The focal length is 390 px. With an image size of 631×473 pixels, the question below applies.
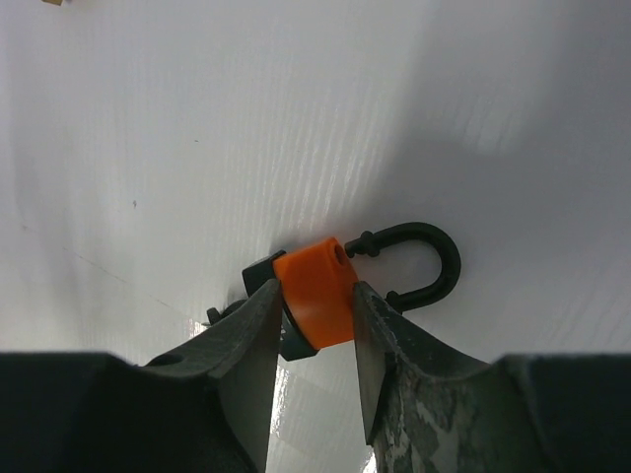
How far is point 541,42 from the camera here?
0.373ft

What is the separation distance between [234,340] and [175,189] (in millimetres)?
135

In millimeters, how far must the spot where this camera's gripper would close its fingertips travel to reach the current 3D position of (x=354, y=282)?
16

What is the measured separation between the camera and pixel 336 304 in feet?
0.486

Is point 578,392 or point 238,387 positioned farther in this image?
point 238,387

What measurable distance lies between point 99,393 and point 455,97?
13.1cm

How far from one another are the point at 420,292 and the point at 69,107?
219mm

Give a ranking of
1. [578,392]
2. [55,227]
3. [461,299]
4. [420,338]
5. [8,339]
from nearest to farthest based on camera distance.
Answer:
1. [578,392]
2. [420,338]
3. [461,299]
4. [55,227]
5. [8,339]

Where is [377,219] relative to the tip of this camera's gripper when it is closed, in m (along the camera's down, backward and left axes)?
(-0.027, -0.004, -0.024)

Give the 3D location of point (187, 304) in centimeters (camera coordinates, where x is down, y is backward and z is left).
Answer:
(3.6, -22.0, 7.5)

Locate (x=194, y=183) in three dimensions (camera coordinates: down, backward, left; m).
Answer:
(-0.029, -0.192, 0.062)

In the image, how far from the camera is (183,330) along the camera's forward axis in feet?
0.748

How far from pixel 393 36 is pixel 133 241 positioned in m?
0.180

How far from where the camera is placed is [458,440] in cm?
4.3

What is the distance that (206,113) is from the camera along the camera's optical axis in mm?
177

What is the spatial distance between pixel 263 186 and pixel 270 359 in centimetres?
9.1

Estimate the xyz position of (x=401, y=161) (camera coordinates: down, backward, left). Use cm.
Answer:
(-3.0, -14.3, -3.1)

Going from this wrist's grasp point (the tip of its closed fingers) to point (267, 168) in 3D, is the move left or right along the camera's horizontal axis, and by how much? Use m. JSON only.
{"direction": "left", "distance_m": 0.022}

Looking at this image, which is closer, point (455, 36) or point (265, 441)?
point (265, 441)

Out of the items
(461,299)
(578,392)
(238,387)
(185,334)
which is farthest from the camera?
(185,334)

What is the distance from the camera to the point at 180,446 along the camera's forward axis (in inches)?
1.93

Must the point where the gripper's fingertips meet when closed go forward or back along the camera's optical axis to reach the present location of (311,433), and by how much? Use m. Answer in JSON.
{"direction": "forward", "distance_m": 0.054}

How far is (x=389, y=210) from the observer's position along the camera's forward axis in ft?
0.491

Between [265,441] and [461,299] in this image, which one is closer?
[265,441]

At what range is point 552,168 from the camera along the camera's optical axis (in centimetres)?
12.1

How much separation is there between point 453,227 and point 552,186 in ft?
0.111

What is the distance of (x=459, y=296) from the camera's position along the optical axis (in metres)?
0.146
